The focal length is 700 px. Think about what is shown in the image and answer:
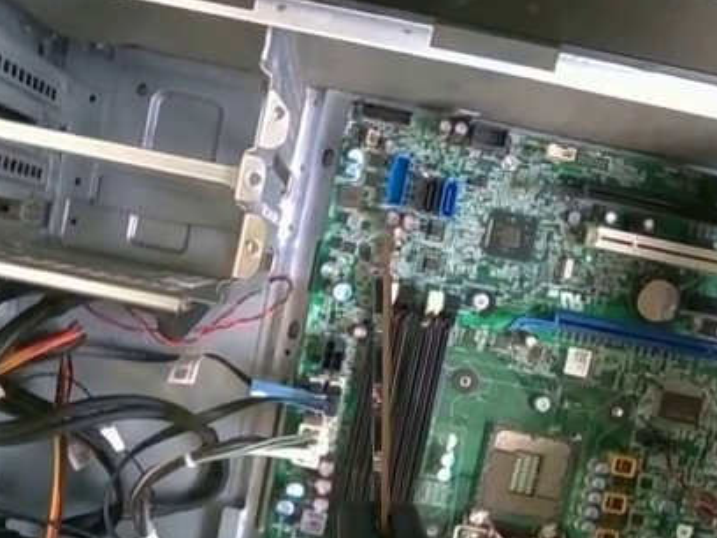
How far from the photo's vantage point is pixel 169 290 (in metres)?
0.208

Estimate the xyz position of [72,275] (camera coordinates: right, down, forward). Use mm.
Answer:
(-83, 2, 199)

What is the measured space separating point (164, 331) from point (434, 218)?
134mm

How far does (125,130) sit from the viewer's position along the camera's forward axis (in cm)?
33.7

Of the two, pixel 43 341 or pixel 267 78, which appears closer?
pixel 267 78

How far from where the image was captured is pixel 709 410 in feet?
1.107

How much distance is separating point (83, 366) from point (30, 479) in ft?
0.212

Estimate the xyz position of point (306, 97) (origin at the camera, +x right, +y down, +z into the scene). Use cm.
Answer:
(-2.5, -8.1, 33.6)

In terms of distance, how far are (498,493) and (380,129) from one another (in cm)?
18.1

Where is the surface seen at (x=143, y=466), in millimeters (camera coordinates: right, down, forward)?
(-106, 97, 332)

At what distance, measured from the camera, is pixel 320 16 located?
176 millimetres

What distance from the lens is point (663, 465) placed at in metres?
0.336

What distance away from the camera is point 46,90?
307 millimetres

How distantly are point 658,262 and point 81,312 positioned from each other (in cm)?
27.3

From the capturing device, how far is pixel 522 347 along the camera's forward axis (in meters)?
0.331

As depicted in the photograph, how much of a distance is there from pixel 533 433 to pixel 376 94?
17.6 cm

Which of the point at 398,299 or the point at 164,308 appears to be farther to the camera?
the point at 398,299

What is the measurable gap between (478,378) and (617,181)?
0.370 feet

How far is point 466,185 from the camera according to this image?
1.080ft

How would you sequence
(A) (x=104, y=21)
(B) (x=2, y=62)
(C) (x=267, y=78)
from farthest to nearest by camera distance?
(A) (x=104, y=21), (B) (x=2, y=62), (C) (x=267, y=78)

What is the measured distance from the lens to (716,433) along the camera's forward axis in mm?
337

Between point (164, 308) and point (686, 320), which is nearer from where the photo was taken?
point (164, 308)

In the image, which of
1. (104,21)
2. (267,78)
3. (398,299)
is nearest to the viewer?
(267,78)
